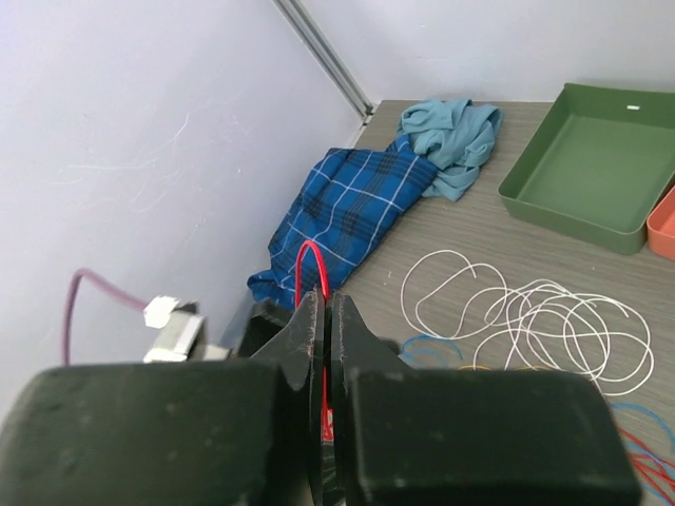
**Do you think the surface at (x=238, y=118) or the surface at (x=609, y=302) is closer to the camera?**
The surface at (x=609, y=302).

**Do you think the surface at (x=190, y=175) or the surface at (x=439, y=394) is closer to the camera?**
The surface at (x=439, y=394).

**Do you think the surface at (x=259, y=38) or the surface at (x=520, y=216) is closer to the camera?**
The surface at (x=520, y=216).

